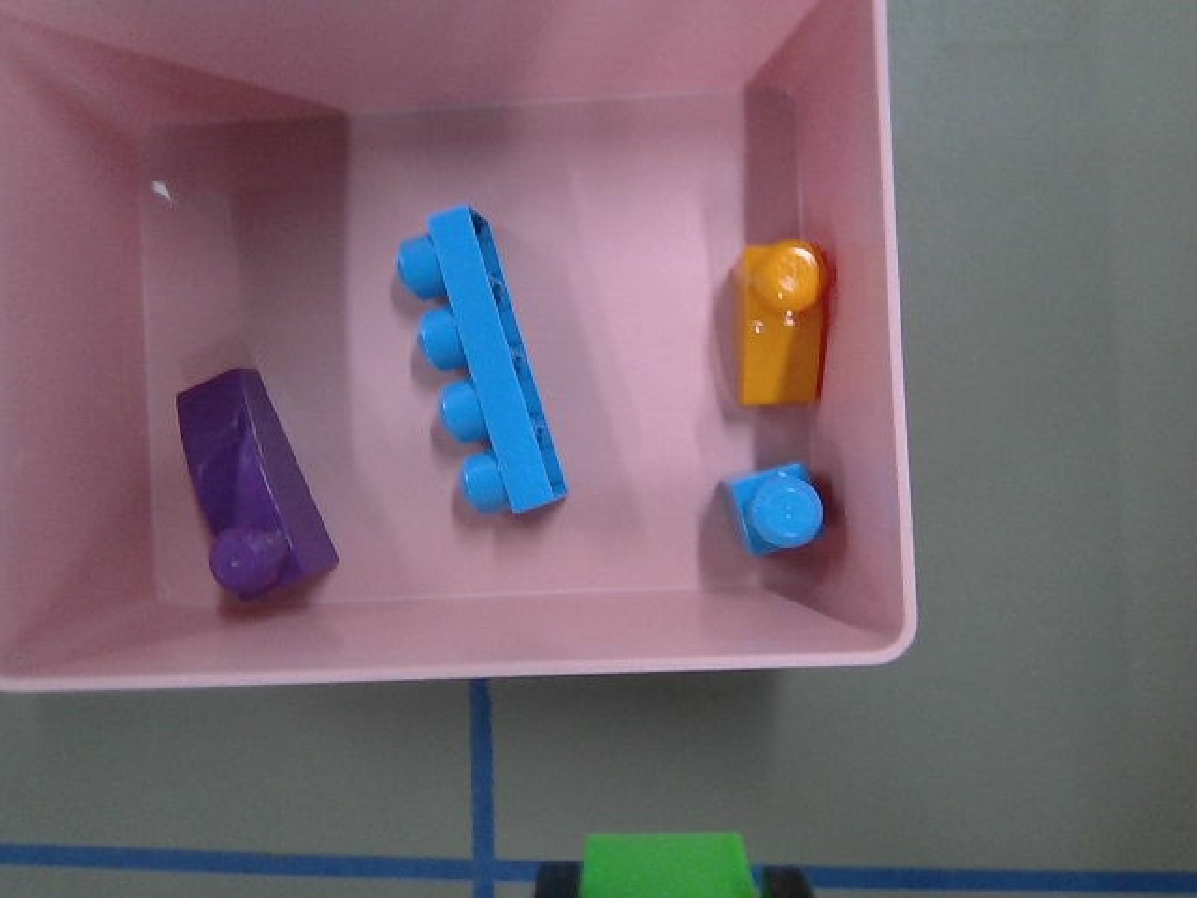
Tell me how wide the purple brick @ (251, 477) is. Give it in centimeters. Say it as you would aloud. four centimetres
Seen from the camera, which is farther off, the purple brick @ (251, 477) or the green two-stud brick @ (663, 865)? the purple brick
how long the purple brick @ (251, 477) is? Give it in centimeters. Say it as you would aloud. ten centimetres
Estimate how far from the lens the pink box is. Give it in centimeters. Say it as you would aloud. thirty centimetres
